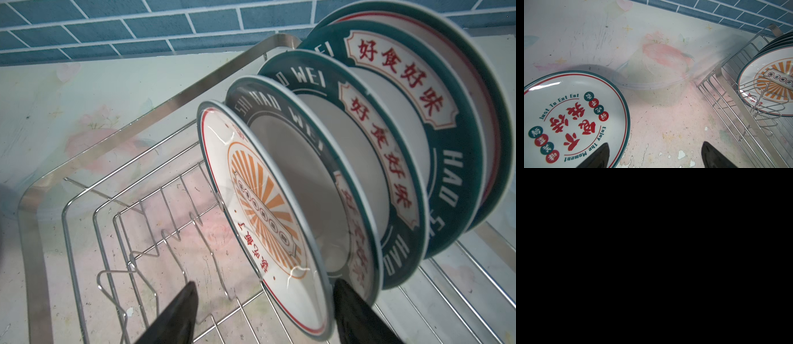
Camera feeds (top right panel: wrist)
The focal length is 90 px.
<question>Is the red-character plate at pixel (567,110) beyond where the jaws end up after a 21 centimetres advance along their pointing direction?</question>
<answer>no</answer>
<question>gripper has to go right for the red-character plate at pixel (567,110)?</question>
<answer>no</answer>
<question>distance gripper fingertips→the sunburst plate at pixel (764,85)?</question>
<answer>34.4 centimetres</answer>
